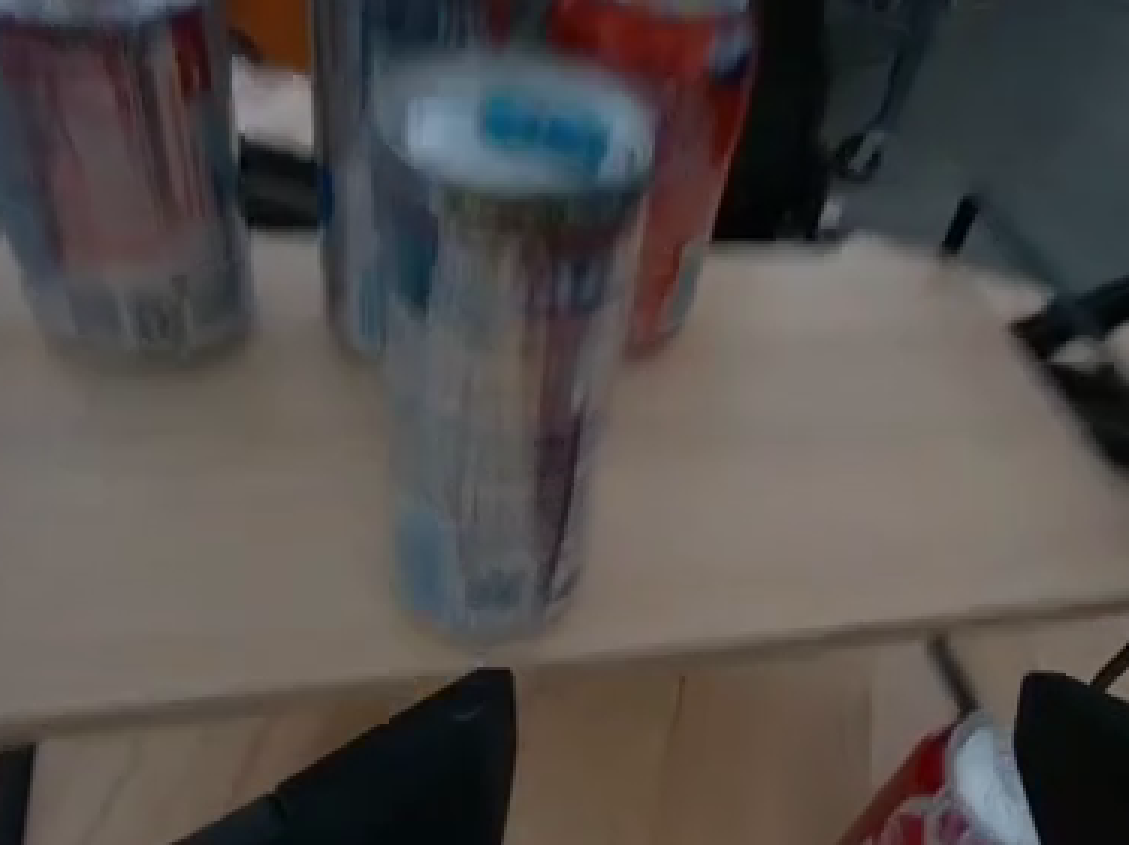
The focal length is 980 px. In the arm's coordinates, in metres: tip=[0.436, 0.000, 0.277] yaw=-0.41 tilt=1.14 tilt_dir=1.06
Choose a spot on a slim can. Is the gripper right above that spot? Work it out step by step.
Slim can: pixel (505, 336)
Spot straight below the gripper: below the image
Gap right in the image ≈ -0.043 m
Gap up in the image ≈ 0.108 m
Image right, in the arm's axes = (cos(yaw), sin(yaw)) = (cos(-0.41), sin(-0.41)) = (0.917, -0.399)
Image up, in the arm's axes = (-sin(yaw), cos(yaw)) = (0.399, 0.917)
Move = gap right × image right + gap up × image up = -0.043 × (0.917, -0.399) + 0.108 × (0.399, 0.917) = (0.004, 0.116) m
New position = tip + move = (0.436, 0.000) + (0.004, 0.116) = (0.440, 0.116) m
Length of the move = √(0.004² + 0.116²) = 0.116 m
Lined up (within 0.02 m)? 0.116 ≥ 0.02, so no
